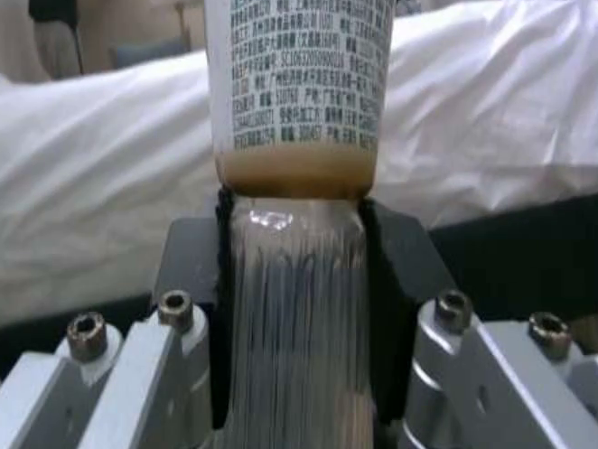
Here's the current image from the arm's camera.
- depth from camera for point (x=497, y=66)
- 61.8 cm.
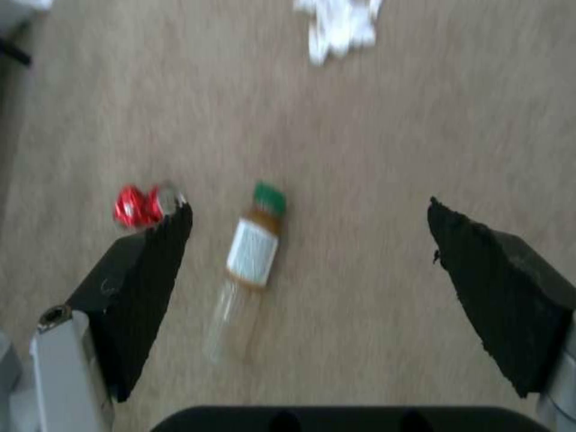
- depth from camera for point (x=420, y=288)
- 28.9 cm.
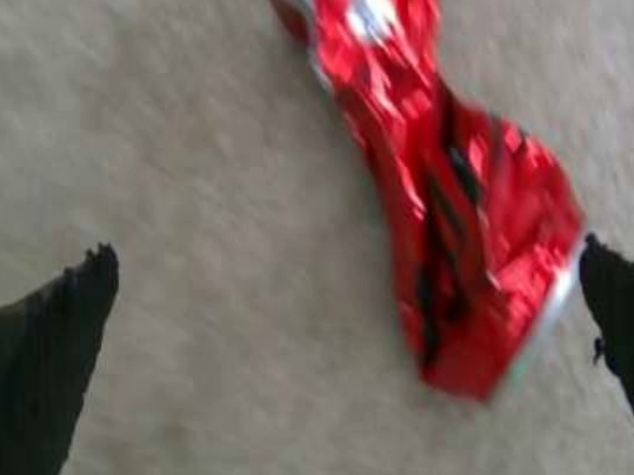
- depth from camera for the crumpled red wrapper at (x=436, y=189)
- 14.9 cm.
